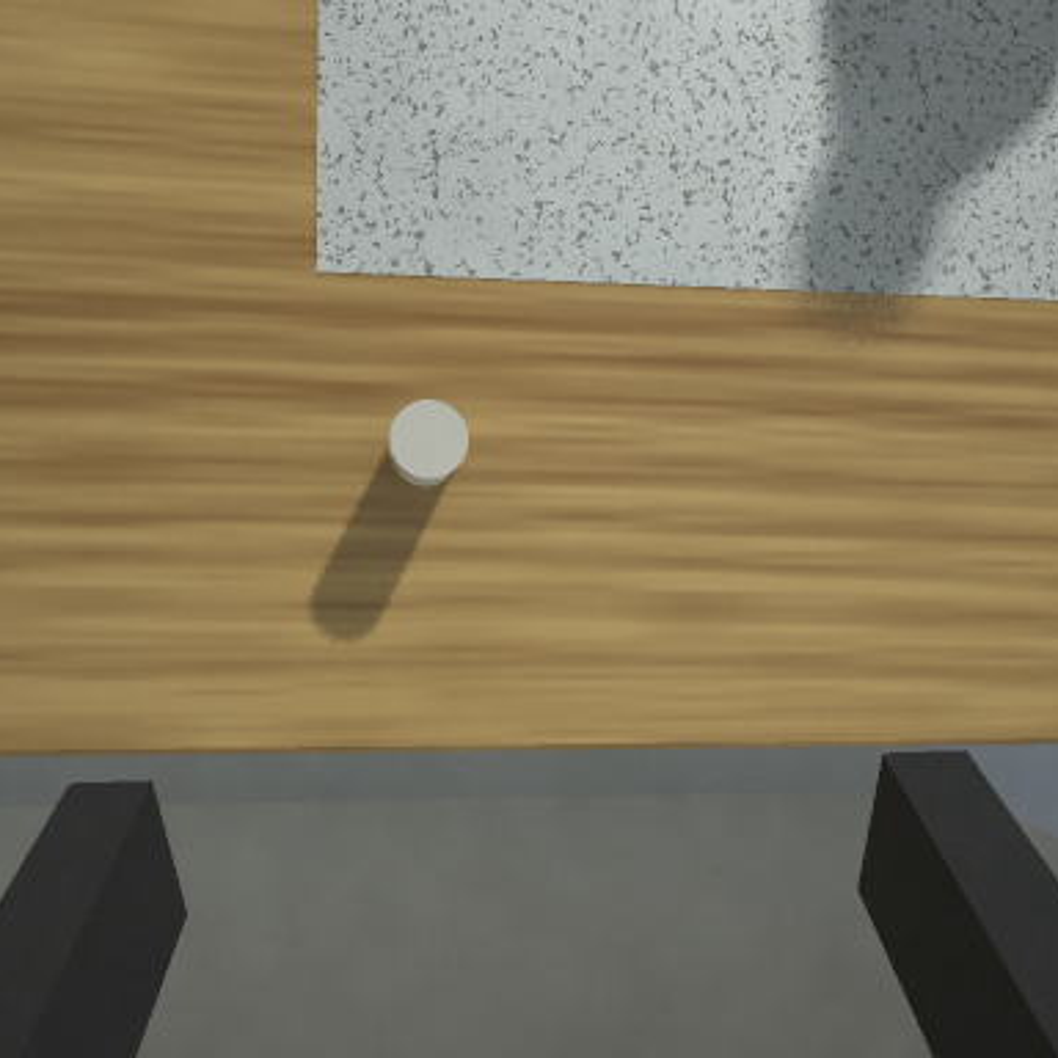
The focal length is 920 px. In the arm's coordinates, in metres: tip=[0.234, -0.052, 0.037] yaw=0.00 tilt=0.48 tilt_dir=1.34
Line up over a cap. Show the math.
Cap: at (428, 442)
Spot straight below the gripper: (456, 680)
Error right in the image ~ -0.006 m
Error up in the image ~ 0.056 m
Image right, in the arm's axes = (cos(yaw), sin(yaw)) = (cos(0.00), sin(0.00)) = (1.000, 0.000)
Image up, in the arm's axes = (-sin(yaw), cos(yaw)) = (0.000, 1.000)
Move = error right * image right + error up * image up = -0.006 * (1.000, 0.000) + 0.056 * (0.000, 1.000) = (-0.006, 0.056) m
Target = tip + move = (0.234, -0.052) + (-0.006, 0.056) = (0.228, 0.004) m
Distance to move = sqrt((-0.006)**2 + 0.056**2) = 0.056 m
Already lined up (within 0.02 m)? 0.056 >= 0.02, so no
